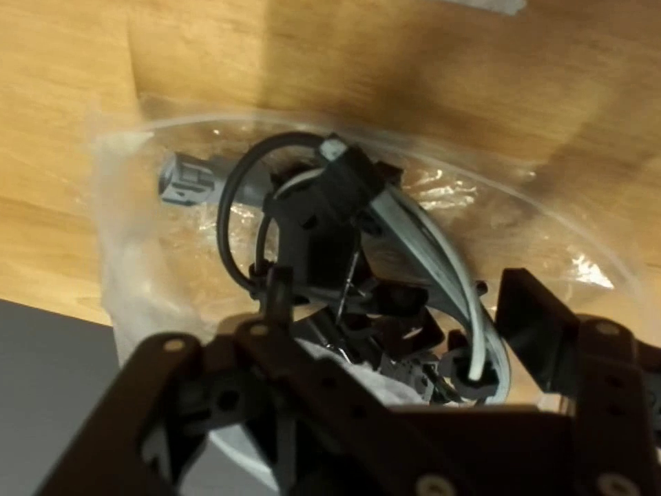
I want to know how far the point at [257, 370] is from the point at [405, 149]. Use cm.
9.2 cm
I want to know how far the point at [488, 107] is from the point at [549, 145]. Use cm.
2.4 cm
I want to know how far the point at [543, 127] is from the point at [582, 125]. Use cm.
1.0 cm
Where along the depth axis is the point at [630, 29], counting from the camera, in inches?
4.9 in
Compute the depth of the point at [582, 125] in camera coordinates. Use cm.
14.9 cm
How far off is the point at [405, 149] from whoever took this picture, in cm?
16.7 cm
